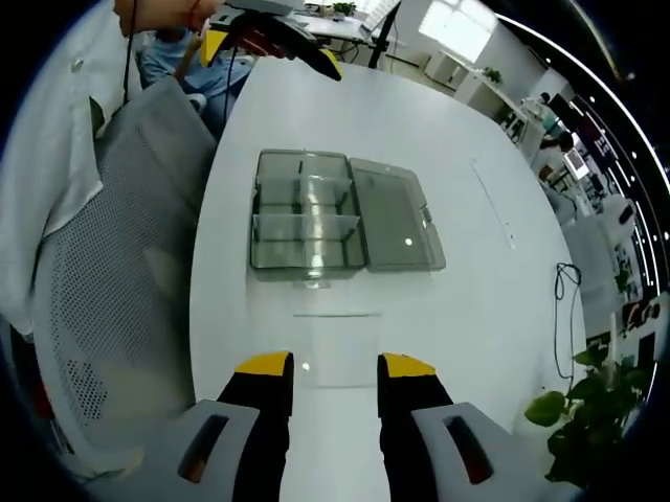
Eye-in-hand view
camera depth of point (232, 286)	224 mm
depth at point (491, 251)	346 mm
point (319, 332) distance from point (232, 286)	108 mm
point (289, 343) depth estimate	216 mm
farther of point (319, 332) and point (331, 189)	Point (331, 189)
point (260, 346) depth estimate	207 mm
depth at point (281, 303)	230 mm
